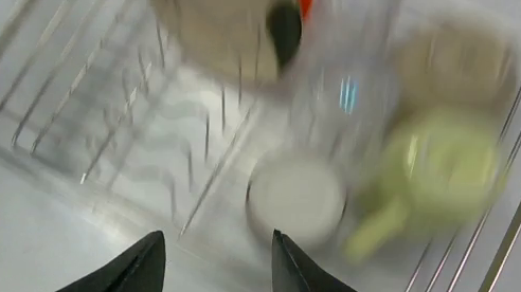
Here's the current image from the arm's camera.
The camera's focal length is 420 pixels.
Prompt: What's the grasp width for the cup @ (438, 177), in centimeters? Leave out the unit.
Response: 7.4

